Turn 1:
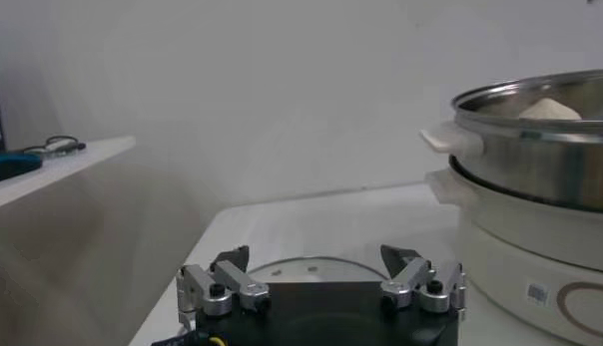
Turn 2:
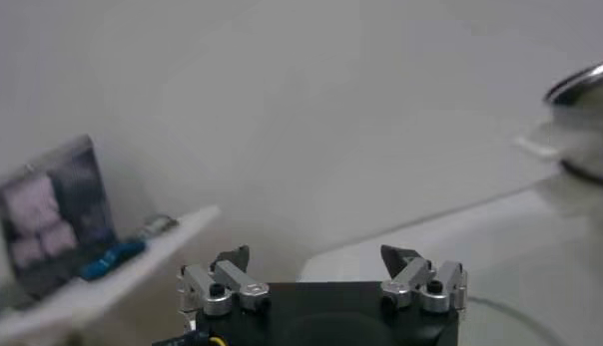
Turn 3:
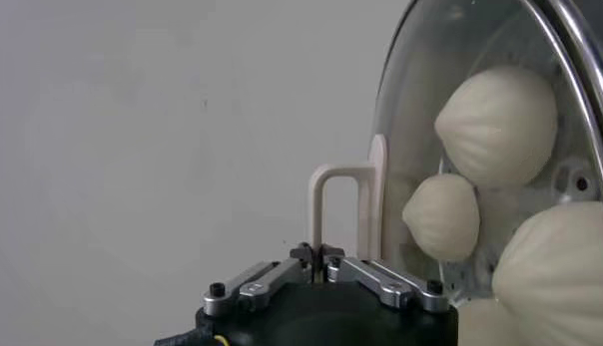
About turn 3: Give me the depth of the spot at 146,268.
About 56.4 centimeters from the camera.
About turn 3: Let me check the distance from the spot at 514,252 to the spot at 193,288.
approx 53.2 centimeters
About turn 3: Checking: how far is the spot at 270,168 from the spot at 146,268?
Straight line: 28.0 centimeters.
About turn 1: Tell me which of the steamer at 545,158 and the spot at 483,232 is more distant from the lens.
The spot at 483,232 sits farther back.
